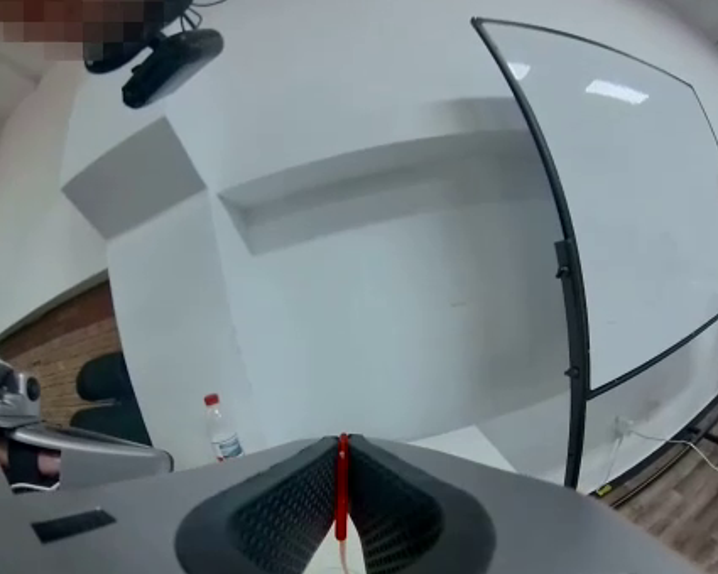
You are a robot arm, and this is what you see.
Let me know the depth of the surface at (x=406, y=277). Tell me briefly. Maybe 0.711 metres.
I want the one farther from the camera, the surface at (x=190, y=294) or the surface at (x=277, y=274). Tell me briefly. It would be the surface at (x=277, y=274).
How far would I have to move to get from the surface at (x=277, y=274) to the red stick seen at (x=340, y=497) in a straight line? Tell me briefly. 0.681 metres
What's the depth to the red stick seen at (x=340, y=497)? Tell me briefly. 0.087 metres from the camera.
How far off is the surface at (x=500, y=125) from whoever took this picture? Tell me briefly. Approximately 0.577 metres.
